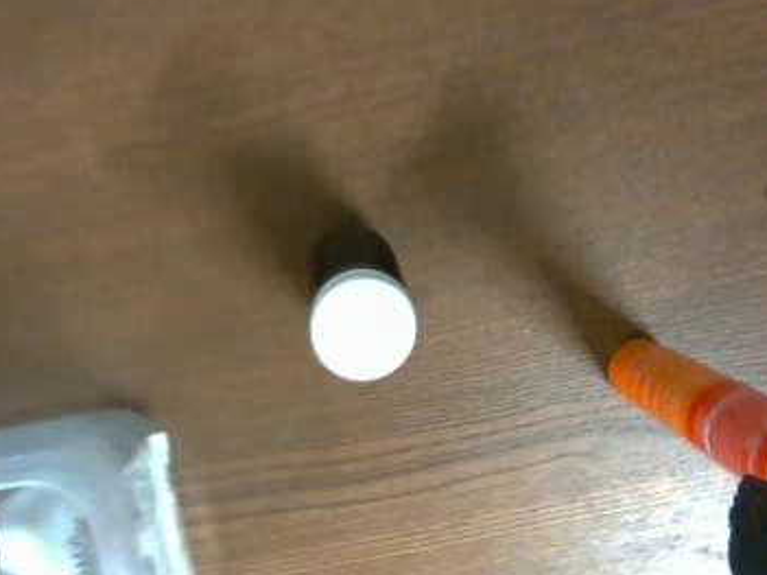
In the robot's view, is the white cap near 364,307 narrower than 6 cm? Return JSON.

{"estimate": true}

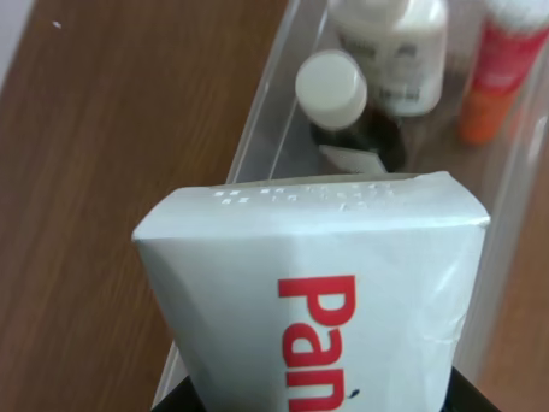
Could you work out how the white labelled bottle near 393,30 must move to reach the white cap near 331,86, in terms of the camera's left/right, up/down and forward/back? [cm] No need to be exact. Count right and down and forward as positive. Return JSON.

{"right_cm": -3, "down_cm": 3, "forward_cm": -2}

